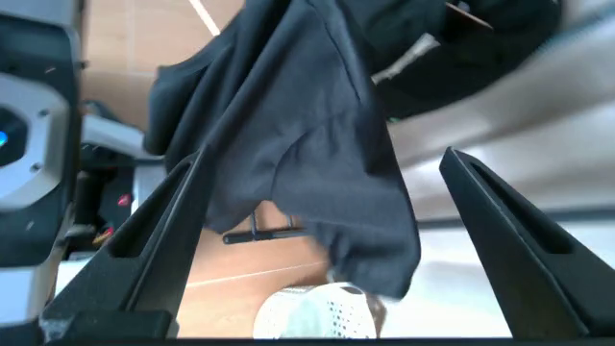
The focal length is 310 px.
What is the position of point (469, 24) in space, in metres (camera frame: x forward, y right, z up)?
(0.494, 0.266, 0.243)

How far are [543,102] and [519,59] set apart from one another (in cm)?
9.2

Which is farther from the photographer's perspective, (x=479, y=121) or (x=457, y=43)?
(x=479, y=121)

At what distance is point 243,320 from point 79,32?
108.0cm

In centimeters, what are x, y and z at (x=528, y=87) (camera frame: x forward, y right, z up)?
(57.9, 42.6, 16.5)

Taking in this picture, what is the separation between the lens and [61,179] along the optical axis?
1.109 ft

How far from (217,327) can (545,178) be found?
1098mm

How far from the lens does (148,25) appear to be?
1.15m

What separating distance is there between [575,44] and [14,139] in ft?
2.60

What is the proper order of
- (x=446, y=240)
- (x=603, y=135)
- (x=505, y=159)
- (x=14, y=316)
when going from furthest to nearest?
(x=446, y=240), (x=505, y=159), (x=603, y=135), (x=14, y=316)

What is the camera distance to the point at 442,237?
2.873ft

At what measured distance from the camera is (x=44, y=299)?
0.962 ft

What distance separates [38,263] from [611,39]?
2.603ft

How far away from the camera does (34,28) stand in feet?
1.10

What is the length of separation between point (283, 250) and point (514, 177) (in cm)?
88.3

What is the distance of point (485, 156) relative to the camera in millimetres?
695

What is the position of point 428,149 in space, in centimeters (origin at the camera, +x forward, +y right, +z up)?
(87.2, 34.8, 7.1)

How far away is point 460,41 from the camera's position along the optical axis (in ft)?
1.64

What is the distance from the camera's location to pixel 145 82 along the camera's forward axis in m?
1.12

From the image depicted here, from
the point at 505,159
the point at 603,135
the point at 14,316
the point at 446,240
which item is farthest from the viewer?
the point at 446,240

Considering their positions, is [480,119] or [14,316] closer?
[14,316]

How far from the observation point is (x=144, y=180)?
0.87 m

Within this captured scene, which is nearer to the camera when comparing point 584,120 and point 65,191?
point 65,191
